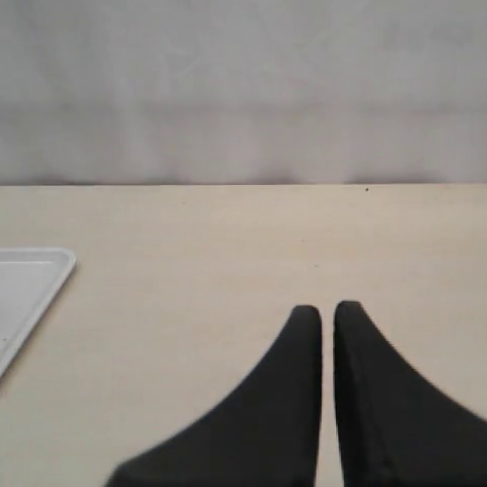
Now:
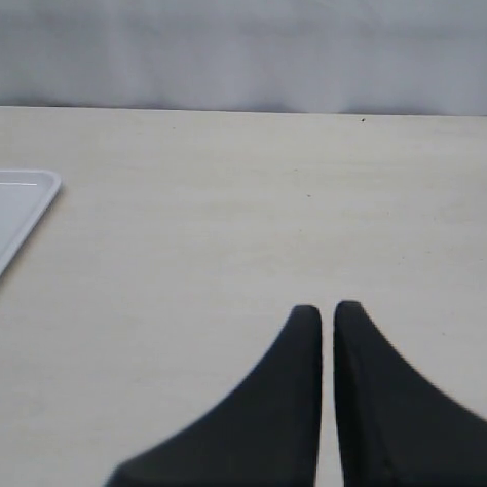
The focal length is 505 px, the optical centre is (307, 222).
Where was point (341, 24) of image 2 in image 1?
[343, 101]
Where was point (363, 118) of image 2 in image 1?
[367, 188]
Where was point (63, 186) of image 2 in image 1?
[77, 263]
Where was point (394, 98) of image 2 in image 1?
[395, 167]
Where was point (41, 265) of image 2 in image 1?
[54, 343]
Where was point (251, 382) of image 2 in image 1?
on the gripper
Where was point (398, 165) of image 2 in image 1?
[403, 233]
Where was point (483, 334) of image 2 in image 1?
out of view
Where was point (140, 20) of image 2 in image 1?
[153, 103]
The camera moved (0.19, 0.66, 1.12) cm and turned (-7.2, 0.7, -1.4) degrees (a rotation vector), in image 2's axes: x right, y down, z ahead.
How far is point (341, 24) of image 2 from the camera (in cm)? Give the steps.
In image 1: (343, 101)
Lens distortion: small
With the camera's turn undone = (343, 101) rotated by (7.2, -0.7, 1.4) degrees = (342, 32)
Disparity in y = 32 - 24 = 8 px, too small to triangulate
Depth ≈ 65.6 cm
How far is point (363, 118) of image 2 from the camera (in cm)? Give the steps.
In image 1: (367, 188)
Lens distortion: small
With the camera's turn undone = (367, 188) rotated by (7.2, -0.7, 1.4) degrees = (363, 125)
Disparity in y = 125 - 118 = 7 px, too small to triangulate
Depth ≈ 69.3 cm
